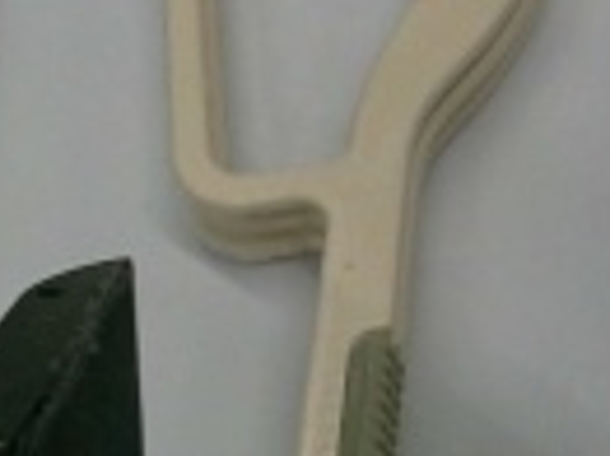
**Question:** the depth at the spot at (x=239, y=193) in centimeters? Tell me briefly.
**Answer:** Maybe 16.1 centimeters.

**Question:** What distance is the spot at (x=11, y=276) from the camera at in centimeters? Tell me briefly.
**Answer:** Maybe 16.3 centimeters.

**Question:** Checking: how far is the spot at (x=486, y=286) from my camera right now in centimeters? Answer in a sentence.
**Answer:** I'd estimate 15.3 centimeters.

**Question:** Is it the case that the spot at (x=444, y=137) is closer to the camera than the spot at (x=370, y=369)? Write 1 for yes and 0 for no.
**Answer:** 0

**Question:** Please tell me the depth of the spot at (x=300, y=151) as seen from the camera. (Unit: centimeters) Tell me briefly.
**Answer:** Maybe 17.1 centimeters.

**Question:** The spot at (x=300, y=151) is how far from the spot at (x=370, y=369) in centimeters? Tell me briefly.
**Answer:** Roughly 4.5 centimeters.

